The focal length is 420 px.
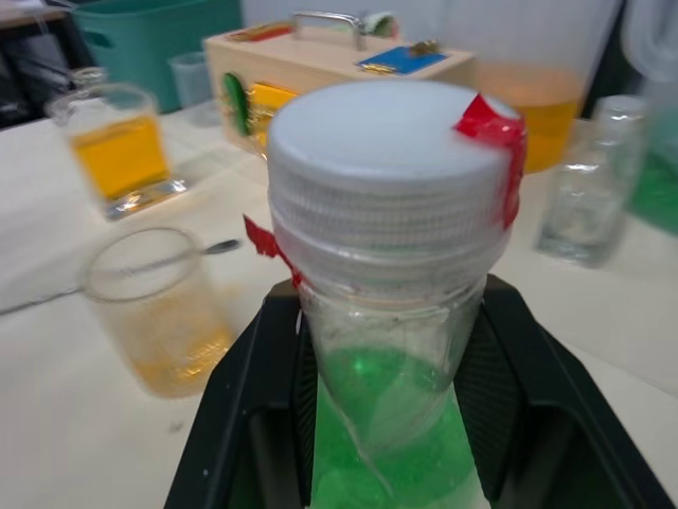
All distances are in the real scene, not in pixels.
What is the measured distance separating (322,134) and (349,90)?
0.063 feet

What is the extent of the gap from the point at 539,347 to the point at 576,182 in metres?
0.299

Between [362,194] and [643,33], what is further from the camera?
[643,33]

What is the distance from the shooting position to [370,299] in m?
0.060

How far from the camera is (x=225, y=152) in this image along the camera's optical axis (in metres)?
0.558

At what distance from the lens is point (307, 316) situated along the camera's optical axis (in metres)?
0.070

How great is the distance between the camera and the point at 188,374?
0.267m

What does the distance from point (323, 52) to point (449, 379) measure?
16.75 inches

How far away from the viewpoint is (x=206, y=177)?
0.509 meters

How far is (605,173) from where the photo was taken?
29.7cm

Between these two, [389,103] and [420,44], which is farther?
[420,44]

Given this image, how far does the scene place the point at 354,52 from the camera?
0.426 meters

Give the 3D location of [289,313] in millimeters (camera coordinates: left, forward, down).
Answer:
(8, 68, 10)

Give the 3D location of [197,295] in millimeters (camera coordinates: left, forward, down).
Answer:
(84, 245, 26)

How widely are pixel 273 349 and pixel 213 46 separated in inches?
21.10

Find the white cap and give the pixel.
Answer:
(387, 159)

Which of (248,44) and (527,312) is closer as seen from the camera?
(527,312)

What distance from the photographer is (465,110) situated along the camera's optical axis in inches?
2.60
